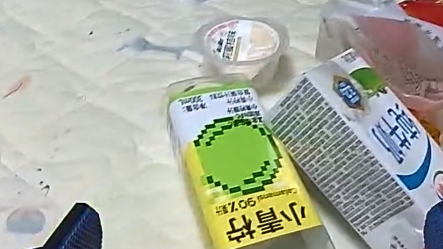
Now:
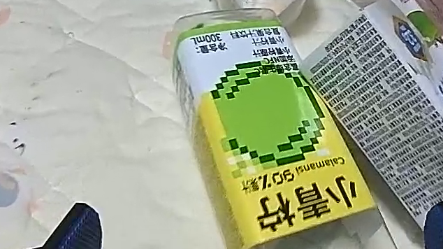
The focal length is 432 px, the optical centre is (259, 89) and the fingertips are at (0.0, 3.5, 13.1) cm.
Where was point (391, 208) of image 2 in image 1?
[342, 227]
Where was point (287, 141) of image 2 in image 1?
[251, 177]
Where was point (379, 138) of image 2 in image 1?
[327, 173]
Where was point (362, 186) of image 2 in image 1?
[311, 209]
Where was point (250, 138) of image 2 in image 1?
[222, 174]
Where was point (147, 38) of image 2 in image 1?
[146, 100]
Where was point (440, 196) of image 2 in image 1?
[380, 217]
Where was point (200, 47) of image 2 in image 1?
[185, 107]
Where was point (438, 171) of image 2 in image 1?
[376, 197]
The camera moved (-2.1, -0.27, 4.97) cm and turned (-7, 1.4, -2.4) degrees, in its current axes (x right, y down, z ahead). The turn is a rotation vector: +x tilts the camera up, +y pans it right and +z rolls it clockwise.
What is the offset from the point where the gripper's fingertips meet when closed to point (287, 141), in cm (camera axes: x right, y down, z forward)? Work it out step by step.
Same point in image 1: (251, 177)
Lens distortion: small
With the camera's turn undone = (251, 177) rotated by (7, -1.4, 2.4) degrees = (238, 123)
Parallax in x = 238 − 287 = -49 px
Pixels from centre = 238 − 259 = -21 px
Depth = (focal length × move right − pixels from centre × move ahead) ÷ parallax = (432 × (-2.1) − (-21) × 4.97) ÷ (-49) = (-907.2 − (-104.37)) ÷ (-49) = -802.83 ÷ (-49) = 16.4 cm
Right of the camera = (x − centre x) × depth ÷ focal length = (287 − 259) × 16.4 ÷ 432 = 1.1 cm
Down from the camera = (y − centre y) × depth ÷ focal length = (141 − 89) × 16.4 ÷ 432 = 2.0 cm
Offset = (right, down, depth) − fingertips = (1.1, 2.0, 16.4) − (0.0, 3.5, 13.1) = (1.1, -1.5, 3.3) cm
Between the fingers? no
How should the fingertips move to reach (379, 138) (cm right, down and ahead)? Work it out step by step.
Same point in image 1: (327, 173)
Lens distortion: small
With the camera's turn undone = (327, 173) rotated by (7, -1.4, 2.4) degrees = (313, 122)
Parallax in x = 313 − 379 = -66 px
Pixels from centre = 313 − 259 = 54 px
Depth = (focal length × move right − pixels from centre × move ahead) ÷ parallax = (432 × (-2.1) − 54 × 4.97) ÷ (-66) = (-907.2 − 268.38) ÷ (-66) = -1175.58 ÷ (-66) = 17.8 cm
Right of the camera = (x − centre x) × depth ÷ focal length = (379 − 259) × 17.8 ÷ 432 = 4.9 cm
Down from the camera = (y − centre y) × depth ÷ focal length = (138 − 89) × 17.8 ÷ 432 = 2.0 cm
Offset = (right, down, depth) − fingertips = (4.9, 2.0, 17.8) − (0.0, 3.5, 13.1) = (4.9, -1.5, 4.7) cm
Between the fingers? no
